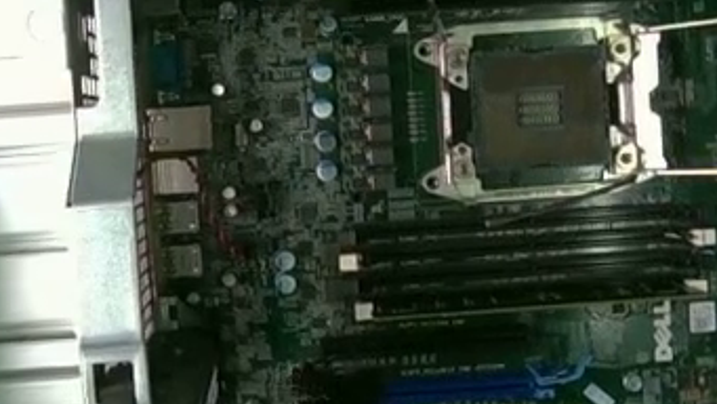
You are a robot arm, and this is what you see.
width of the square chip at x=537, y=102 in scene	2 inches
